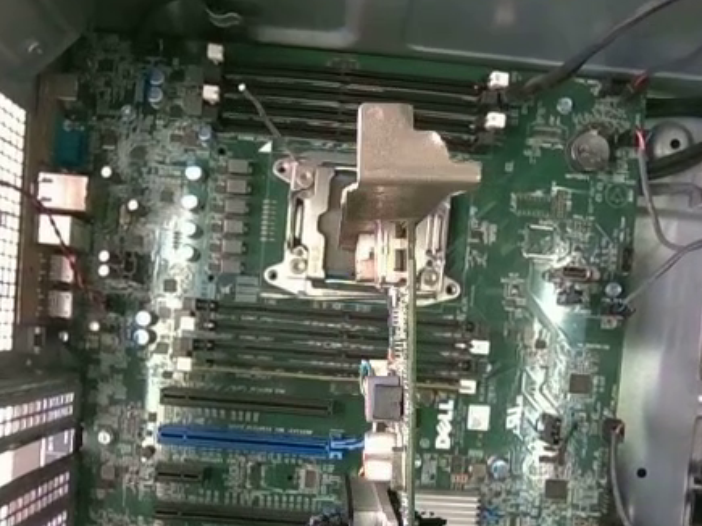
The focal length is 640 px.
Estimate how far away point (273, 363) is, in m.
0.335
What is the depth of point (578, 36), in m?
0.298
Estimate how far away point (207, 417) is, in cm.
33.5
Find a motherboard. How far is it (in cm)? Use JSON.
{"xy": [233, 333], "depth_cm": 33.2}
